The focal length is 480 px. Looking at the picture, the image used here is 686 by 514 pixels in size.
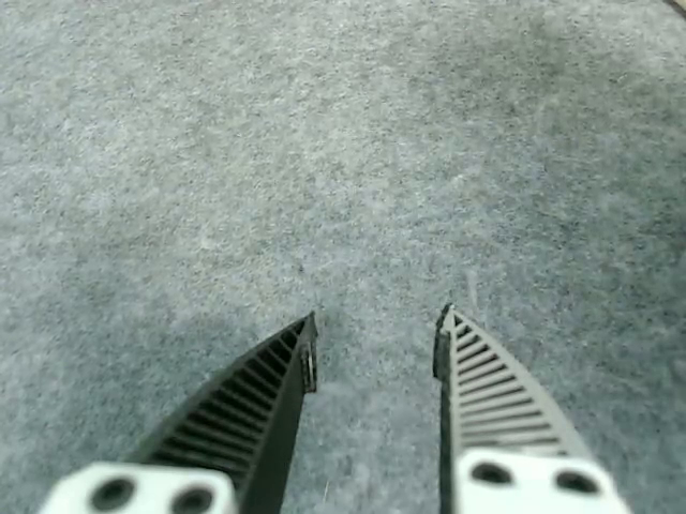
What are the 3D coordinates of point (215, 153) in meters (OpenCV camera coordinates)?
(-0.060, -0.049, 0.229)

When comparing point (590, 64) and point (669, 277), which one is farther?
point (590, 64)

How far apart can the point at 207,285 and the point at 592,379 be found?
0.144m

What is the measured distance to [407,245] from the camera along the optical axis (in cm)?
19.1

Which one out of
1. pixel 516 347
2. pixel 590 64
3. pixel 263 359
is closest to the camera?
pixel 263 359

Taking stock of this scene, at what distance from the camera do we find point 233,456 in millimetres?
86

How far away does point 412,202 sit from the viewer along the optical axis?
200 mm

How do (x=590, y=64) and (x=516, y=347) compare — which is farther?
(x=590, y=64)

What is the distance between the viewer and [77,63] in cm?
27.7

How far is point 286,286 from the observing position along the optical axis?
0.190 meters

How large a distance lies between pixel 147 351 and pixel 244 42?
0.174 m

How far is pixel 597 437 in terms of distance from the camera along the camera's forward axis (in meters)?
0.150

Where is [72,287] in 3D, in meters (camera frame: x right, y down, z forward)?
(-0.113, 0.013, 0.205)

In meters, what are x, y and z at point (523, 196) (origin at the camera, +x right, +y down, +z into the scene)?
(0.073, -0.024, 0.195)

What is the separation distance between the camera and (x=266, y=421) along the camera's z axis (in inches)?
3.80

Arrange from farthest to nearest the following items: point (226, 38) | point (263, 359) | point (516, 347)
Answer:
point (226, 38) → point (516, 347) → point (263, 359)

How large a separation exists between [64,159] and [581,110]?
24.4 centimetres

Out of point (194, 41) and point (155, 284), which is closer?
point (155, 284)

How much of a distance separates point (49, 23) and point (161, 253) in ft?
0.663

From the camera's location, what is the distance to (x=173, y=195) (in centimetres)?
22.1

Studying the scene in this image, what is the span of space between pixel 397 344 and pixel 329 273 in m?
0.039

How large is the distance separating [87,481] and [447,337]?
0.258ft

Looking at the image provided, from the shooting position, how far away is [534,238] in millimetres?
185
